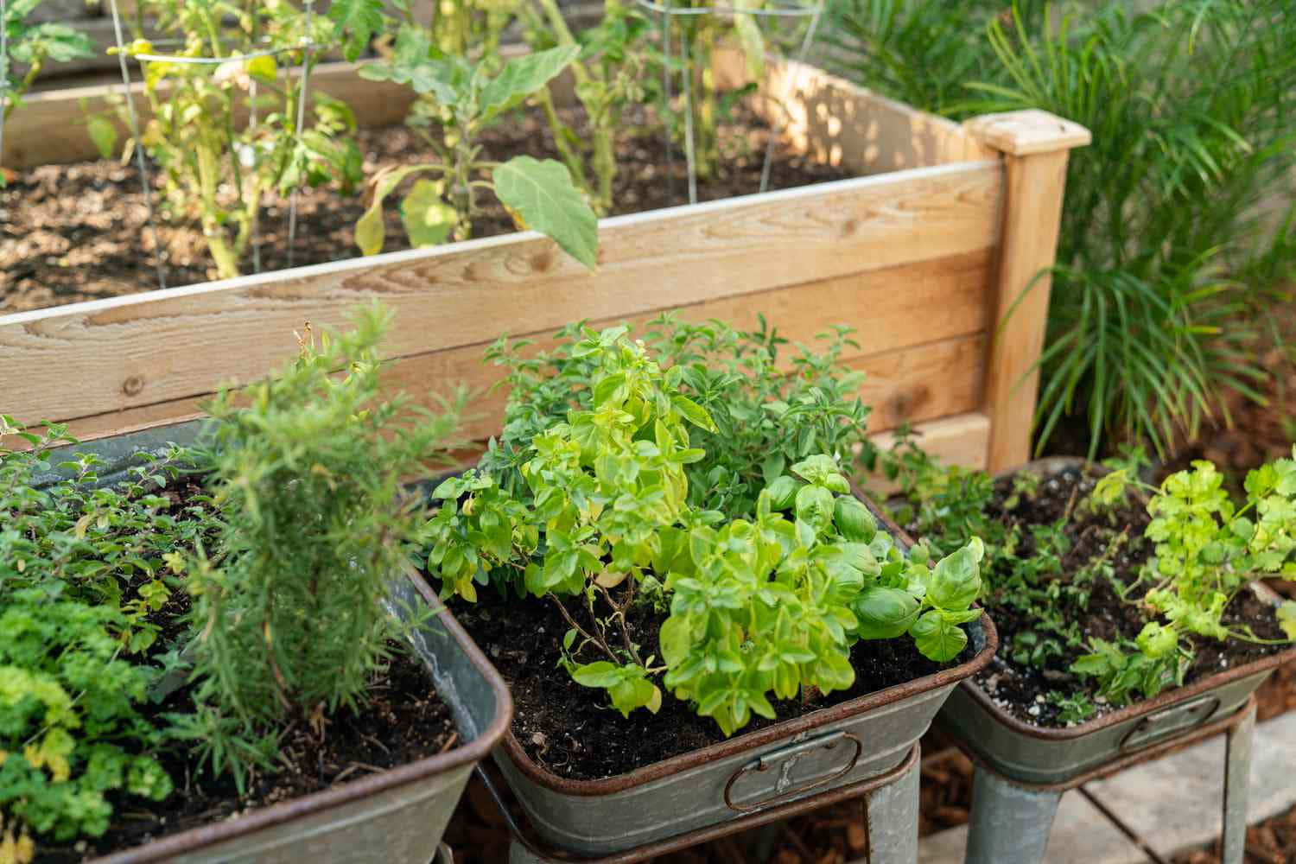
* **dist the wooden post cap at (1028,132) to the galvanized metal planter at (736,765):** 0.9 m
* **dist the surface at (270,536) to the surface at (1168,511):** 0.8 m
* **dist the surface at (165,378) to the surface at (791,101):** 1.1 m
